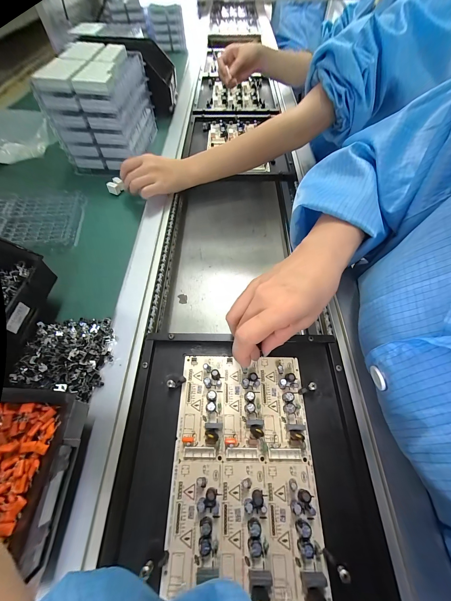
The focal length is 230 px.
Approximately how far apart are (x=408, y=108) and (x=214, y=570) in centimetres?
46.8

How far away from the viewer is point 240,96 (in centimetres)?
62.4

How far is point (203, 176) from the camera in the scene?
0.406 metres

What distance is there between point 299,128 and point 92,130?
345 millimetres

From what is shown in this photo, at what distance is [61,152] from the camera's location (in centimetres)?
41.4

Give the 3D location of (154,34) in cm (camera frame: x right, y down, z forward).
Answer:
(-22.9, -86.1, 73.8)

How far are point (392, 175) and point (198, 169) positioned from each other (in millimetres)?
288

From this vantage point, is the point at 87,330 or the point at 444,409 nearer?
the point at 444,409

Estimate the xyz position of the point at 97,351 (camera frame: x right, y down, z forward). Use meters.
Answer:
(-0.148, 0.060, 0.264)

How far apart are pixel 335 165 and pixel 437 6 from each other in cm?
23.1

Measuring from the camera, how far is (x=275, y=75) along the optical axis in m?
0.583

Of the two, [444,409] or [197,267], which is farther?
[197,267]

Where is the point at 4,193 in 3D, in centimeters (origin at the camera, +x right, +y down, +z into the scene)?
(-37.3, -18.1, 38.5)

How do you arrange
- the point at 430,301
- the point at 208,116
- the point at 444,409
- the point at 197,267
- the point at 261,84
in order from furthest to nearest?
the point at 261,84
the point at 208,116
the point at 197,267
the point at 430,301
the point at 444,409

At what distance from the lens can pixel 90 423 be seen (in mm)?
235

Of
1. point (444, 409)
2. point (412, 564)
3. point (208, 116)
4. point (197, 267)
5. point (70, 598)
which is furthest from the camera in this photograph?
point (208, 116)

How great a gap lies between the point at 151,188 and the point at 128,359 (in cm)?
27.3

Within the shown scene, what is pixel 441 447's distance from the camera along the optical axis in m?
0.150

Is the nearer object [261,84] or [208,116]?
[208,116]

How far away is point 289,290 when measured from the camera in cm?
20.2

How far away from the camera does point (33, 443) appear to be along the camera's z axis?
0.594ft

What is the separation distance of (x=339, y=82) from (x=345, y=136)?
2.80 inches

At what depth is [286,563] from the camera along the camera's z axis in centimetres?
19.1
